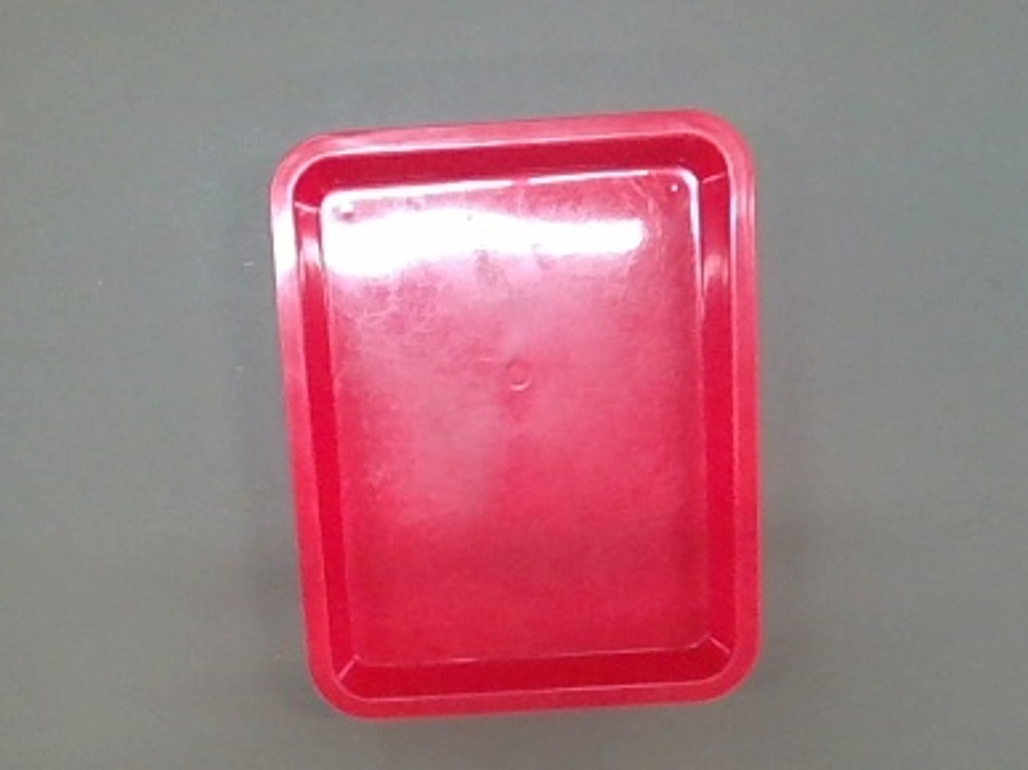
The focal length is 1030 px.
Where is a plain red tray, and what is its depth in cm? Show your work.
Pixel: (519, 304)
Edge pixels: (508, 122), (546, 708)
Size in pixels = sqrt((546 - 508)^2 + (708 - 122)^2) = 587 px
Real size ≈ 33.2 cm
Distance from the camera = focal length * real size / size in pixels = 1030 * 33.2 / 587 = 58.3 cm
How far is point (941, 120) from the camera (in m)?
0.579
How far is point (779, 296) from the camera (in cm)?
59.6
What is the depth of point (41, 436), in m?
0.615
